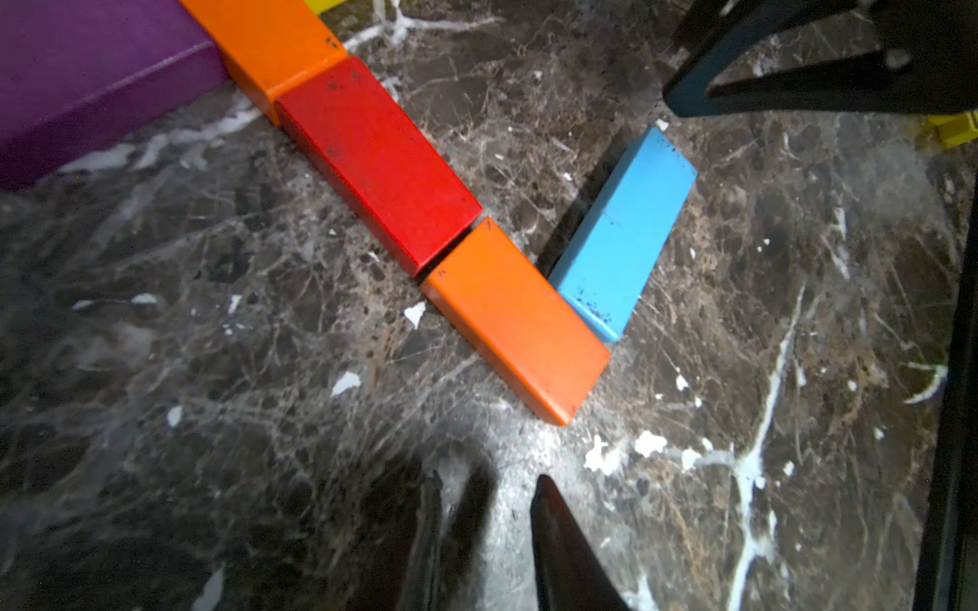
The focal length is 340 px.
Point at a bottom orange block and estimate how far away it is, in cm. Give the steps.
Position in the image: (487, 287)
Endpoints: (453, 251), (586, 396)
Size in the image = √((586 − 453)² + (396 − 251)²) = 197 px
Real size ≈ 6.0 cm
Distance from the camera = focal length × real size / size in the image = 340 × 6.0 / 197 = 10.4 cm
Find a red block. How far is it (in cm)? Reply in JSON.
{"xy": [351, 128], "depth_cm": 10.1}
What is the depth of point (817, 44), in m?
0.236
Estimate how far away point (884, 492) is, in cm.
16.9
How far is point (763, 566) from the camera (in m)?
0.137
